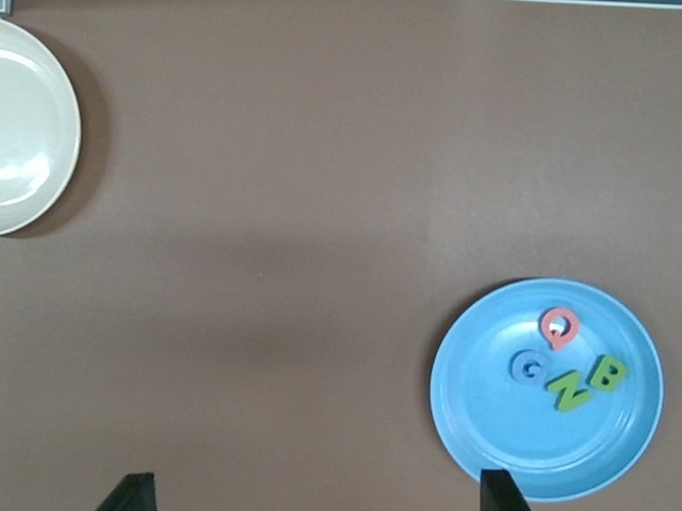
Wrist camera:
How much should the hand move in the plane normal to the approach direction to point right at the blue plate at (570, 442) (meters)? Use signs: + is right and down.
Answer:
0.21, 0.12
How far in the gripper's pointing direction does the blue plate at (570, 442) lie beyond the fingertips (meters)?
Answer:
0.31
